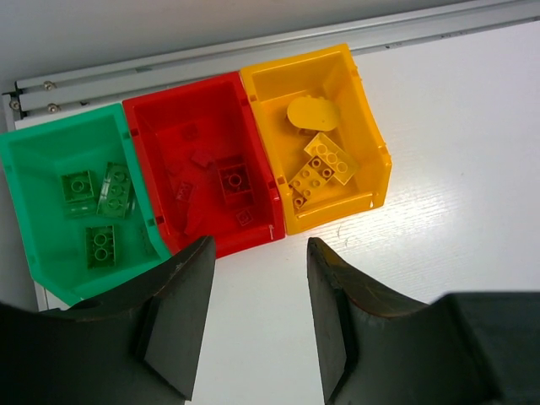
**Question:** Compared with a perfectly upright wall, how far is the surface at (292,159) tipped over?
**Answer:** Approx. 89°.

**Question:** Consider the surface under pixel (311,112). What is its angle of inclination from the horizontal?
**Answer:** Approx. 3°.

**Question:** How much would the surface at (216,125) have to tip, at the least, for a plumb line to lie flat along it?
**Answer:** Approx. 87°.

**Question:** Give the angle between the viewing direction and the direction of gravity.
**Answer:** Approx. 7°.

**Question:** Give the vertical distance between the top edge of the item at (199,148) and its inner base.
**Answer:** Approx. 7.2 centimeters.

